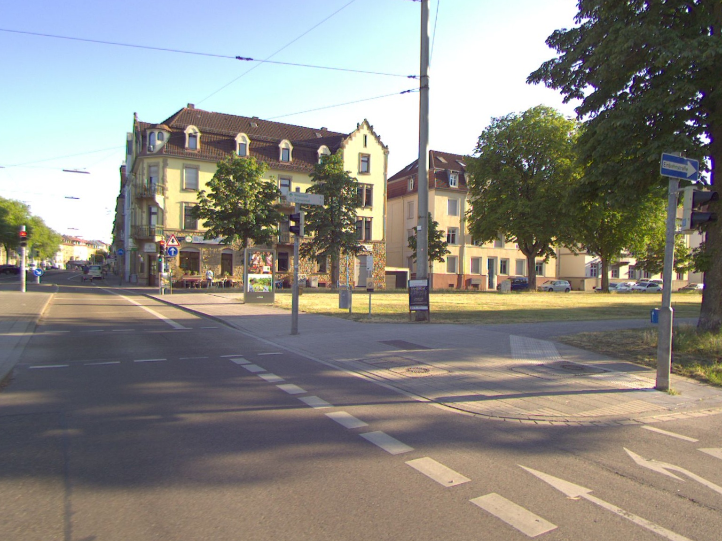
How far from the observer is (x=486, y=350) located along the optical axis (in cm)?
959

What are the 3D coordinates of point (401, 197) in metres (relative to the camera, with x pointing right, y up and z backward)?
(5.19, 8.99, -59.85)

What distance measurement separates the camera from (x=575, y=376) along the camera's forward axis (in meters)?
7.54

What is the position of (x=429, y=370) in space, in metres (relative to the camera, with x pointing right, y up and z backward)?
(1.14, -1.60, -7.76)

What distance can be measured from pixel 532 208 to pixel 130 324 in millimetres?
33479

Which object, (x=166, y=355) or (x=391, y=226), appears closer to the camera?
(x=166, y=355)

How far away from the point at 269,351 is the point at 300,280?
3743 centimetres

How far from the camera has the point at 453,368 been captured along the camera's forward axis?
7775 mm

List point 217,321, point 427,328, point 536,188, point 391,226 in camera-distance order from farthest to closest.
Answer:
1. point 391,226
2. point 536,188
3. point 217,321
4. point 427,328

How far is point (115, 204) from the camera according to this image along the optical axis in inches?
2610

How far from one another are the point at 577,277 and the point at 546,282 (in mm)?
11684

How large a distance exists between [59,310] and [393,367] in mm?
13179

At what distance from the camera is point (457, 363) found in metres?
8.18

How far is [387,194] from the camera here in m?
63.2

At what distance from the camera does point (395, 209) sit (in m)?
61.2

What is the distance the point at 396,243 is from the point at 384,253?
3.24 m

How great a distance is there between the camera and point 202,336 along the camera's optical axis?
10.9 m

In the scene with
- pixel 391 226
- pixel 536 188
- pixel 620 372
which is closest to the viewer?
pixel 620 372

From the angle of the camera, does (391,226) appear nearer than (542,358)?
No

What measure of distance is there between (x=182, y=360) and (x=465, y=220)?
43.6 meters

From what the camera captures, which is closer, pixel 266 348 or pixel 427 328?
pixel 266 348

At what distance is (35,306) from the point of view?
1526cm

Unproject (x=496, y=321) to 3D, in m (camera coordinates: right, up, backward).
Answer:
(4.15, -1.52, -14.31)
